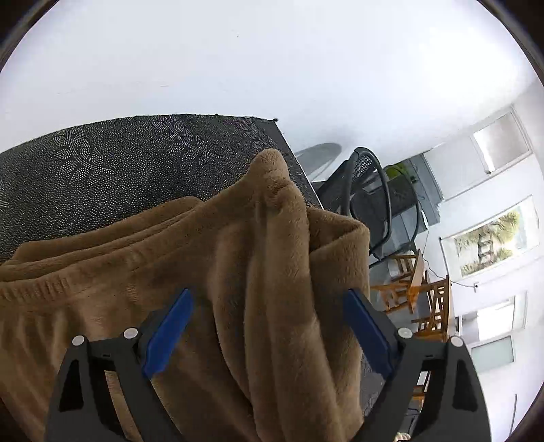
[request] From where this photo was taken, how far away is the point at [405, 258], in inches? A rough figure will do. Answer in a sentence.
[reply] The range from the camera to the point at [405, 258] is 76 in.
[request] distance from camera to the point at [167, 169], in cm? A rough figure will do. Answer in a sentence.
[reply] Looking through the camera, the point at [167, 169] is about 22 cm away.
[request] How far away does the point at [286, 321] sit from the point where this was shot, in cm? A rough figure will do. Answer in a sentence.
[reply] In this image, the depth of the point at [286, 321] is roughly 9 cm.
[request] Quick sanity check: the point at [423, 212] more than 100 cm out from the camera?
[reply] Yes.
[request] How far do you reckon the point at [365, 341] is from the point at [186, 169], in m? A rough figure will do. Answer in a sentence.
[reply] In the real scene, the point at [365, 341] and the point at [186, 169] are separated by 0.25 m, point to point.
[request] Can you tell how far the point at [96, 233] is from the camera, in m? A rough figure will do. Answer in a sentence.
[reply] The camera is separated from the point at [96, 233] by 0.14 m.
